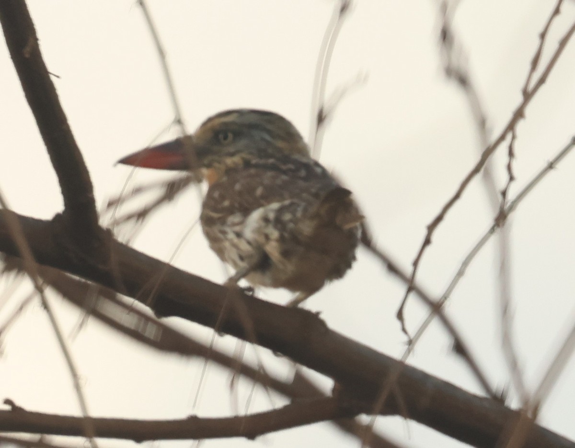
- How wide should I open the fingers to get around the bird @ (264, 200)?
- The estimated width of the bird @ (264, 200) is 0.054 m.
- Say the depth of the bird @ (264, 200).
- The bird @ (264, 200) has a depth from the camera of 0.459 m.
